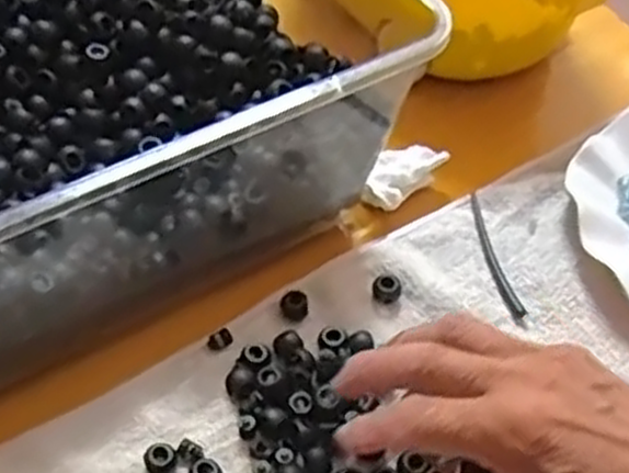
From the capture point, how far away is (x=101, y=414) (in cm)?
41.3

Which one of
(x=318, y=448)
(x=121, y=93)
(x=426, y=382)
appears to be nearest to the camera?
(x=426, y=382)

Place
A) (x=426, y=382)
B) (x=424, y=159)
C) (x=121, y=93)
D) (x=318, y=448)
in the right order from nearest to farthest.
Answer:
(x=426, y=382) → (x=318, y=448) → (x=121, y=93) → (x=424, y=159)

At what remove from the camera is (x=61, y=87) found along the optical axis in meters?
0.470

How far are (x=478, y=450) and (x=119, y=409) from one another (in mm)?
178

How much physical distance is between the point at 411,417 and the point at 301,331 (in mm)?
113

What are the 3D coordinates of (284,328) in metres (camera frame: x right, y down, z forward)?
(-0.016, 0.048, 0.449)

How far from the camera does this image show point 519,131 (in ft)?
1.975

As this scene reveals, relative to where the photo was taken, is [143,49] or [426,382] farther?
[143,49]

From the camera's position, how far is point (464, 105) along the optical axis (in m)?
0.595

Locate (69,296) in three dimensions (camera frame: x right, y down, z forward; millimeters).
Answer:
(-110, 27, 385)

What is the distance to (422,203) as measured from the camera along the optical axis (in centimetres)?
52.3

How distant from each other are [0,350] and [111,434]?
0.215ft

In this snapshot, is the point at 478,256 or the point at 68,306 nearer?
the point at 68,306

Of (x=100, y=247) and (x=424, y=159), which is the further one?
(x=424, y=159)

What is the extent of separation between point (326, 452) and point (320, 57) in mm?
206

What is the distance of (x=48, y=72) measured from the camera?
1.537ft

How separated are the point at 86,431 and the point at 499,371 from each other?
0.196 m

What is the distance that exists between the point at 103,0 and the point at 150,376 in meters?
0.211

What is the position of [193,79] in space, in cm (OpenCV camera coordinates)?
(-6.6, -8.5, 48.1)

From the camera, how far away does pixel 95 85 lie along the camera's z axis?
46.7 centimetres

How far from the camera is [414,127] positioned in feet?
1.968

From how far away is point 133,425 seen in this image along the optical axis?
410 mm
